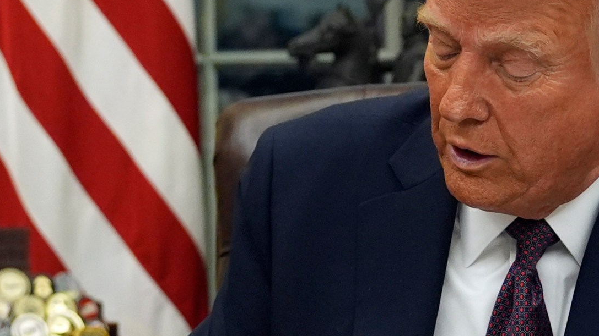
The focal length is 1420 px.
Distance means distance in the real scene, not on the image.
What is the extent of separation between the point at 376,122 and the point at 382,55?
166 cm

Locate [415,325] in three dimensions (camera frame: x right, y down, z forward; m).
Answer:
(0.14, 0.19, 1.66)

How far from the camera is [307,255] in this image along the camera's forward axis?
5.79ft

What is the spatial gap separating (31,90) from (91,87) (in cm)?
14

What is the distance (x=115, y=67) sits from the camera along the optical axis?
3.38 m

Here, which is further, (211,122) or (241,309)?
(211,122)

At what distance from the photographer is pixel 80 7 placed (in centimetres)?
341

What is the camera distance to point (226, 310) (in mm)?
1819

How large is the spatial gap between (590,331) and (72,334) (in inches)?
59.9

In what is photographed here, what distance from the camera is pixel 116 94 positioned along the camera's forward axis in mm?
3377

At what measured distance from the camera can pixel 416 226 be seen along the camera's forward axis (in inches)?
68.6

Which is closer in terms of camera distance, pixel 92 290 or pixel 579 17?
pixel 579 17

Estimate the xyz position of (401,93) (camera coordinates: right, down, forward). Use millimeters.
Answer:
(160, -117, 2216)

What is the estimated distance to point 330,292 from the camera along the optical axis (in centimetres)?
173

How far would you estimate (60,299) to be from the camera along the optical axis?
9.61 feet

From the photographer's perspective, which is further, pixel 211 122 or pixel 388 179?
pixel 211 122

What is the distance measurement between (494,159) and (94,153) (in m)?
1.87

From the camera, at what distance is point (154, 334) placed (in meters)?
3.33

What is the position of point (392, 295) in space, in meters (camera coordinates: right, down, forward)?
(0.11, 0.15, 1.69)

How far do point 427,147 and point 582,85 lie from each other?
0.25 metres

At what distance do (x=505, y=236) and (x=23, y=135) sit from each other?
71.9 inches
